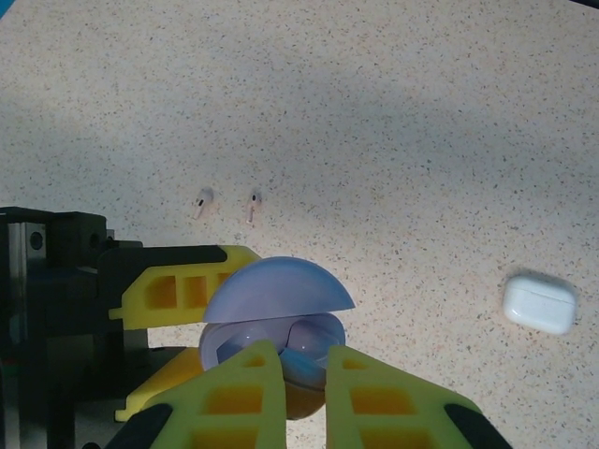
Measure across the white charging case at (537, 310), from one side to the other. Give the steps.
Actual size ≈ 4.5 cm
Edge pixels: (533, 328), (546, 281)
Apparent size = sqrt((546 - 533)^2 + (328 - 281)^2) = 49 px
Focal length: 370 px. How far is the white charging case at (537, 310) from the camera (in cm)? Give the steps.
Depth = focal length * actual size / apparent size = 370 * 4.5 / 49 = 34.0 cm
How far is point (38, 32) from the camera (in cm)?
48.9
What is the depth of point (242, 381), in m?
0.07
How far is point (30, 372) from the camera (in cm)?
11.0
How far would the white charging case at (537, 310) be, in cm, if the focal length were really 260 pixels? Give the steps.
Depth = focal length * actual size / apparent size = 260 * 4.5 / 49 = 23.9 cm
